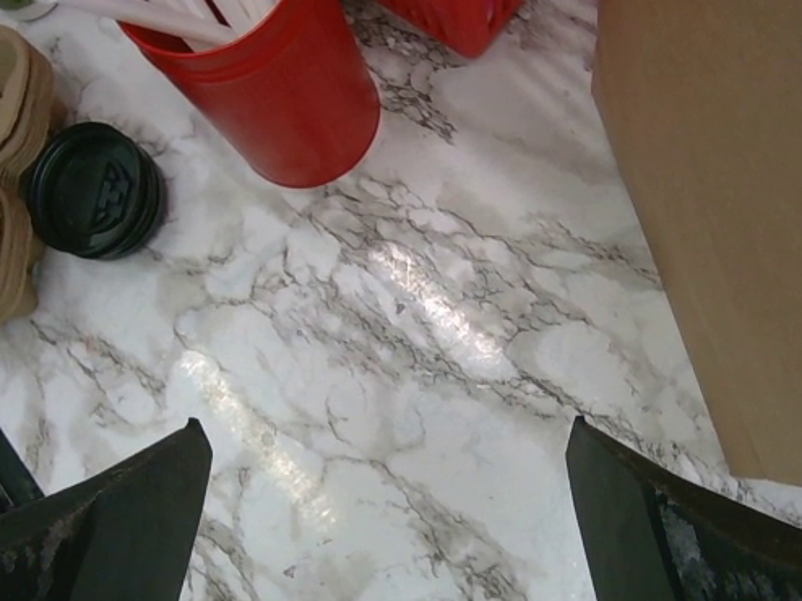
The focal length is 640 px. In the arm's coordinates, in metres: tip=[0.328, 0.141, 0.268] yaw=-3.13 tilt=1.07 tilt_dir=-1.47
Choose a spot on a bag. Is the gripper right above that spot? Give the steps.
Bag: at (765, 211)
Spot straight below the gripper: (474, 468)
Offset right in the picture ≈ 0.119 m
Offset up in the picture ≈ 0.082 m
Picture right, in the arm's axes = (cos(yaw), sin(yaw)) = (cos(-3.13), sin(-3.13)) = (-1.000, -0.012)
Picture up, in the arm's axes = (-sin(yaw), cos(yaw)) = (0.012, -1.000)
Move = offset right × picture right + offset up × picture up = 0.119 × (-1.000, -0.012) + 0.082 × (0.012, -1.000) = (-0.118, -0.083) m
New position = tip + move = (0.328, 0.141) + (-0.118, -0.083) = (0.210, 0.058) m
Length of the move = √((-0.118)² + (-0.083)²) = 0.144 m
Lined up (within 0.02 m)? 0.144 ≥ 0.02, so no
